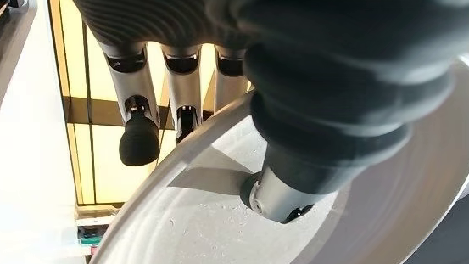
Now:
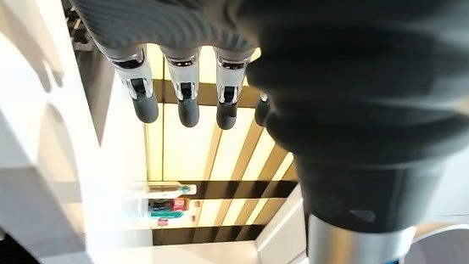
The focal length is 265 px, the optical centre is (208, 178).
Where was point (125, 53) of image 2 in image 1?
on the gripper
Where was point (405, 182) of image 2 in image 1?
on the gripper
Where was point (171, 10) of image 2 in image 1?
on the gripper
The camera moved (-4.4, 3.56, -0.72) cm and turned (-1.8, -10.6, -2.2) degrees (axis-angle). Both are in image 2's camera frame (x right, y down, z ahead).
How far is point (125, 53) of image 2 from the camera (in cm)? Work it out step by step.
In image 1: it moves with the camera, so can't triangulate
Depth by eye ~ 10.3 cm
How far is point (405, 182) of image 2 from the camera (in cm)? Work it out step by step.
In image 1: it moves with the camera, so can't triangulate
Depth by eye ~ 5.9 cm
